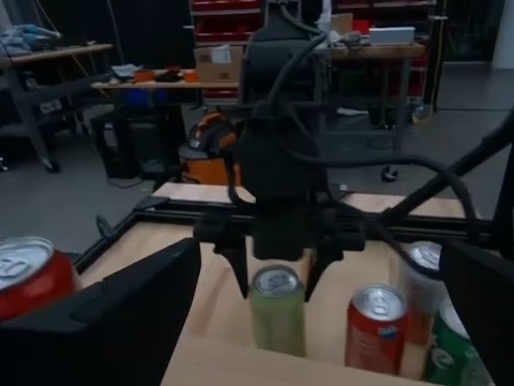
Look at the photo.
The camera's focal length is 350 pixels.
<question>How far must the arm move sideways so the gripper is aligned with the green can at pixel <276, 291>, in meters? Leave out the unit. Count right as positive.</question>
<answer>-0.028</answer>
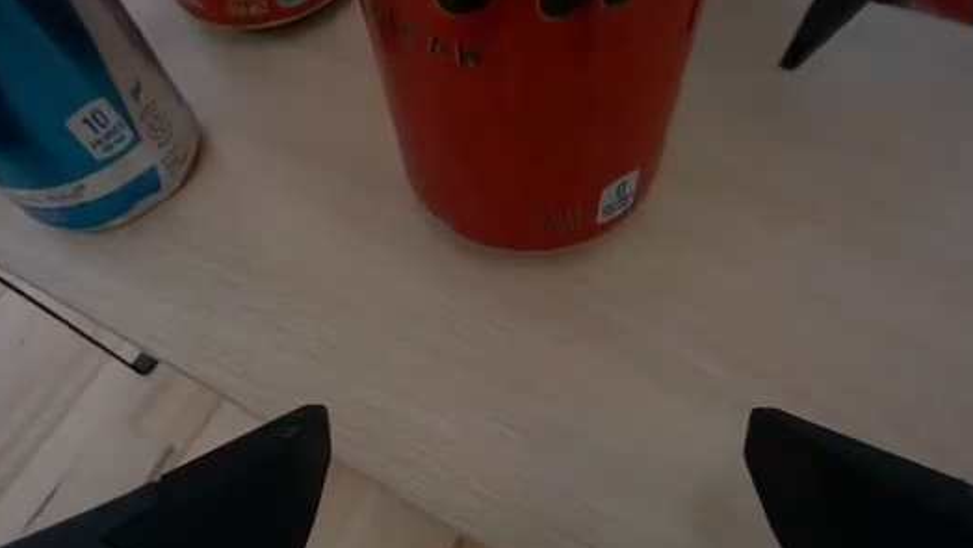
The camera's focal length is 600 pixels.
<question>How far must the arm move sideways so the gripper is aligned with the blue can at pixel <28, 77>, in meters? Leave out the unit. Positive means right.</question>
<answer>-0.106</answer>
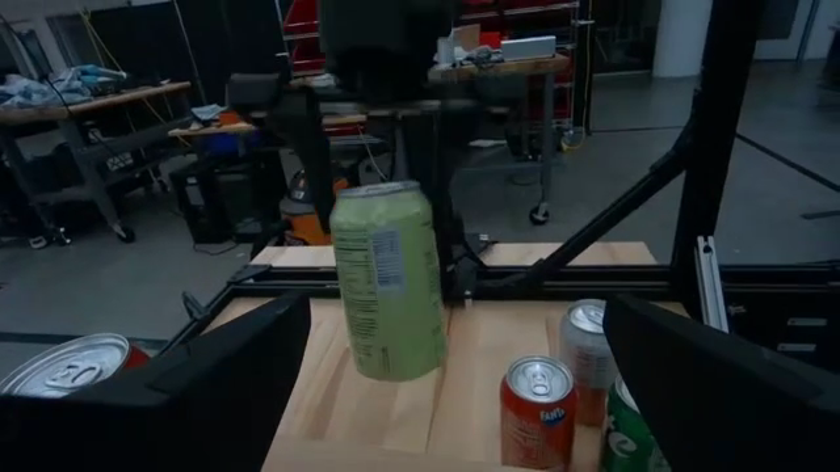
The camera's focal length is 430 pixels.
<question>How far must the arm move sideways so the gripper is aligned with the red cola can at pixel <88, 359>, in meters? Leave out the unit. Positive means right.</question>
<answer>-0.174</answer>
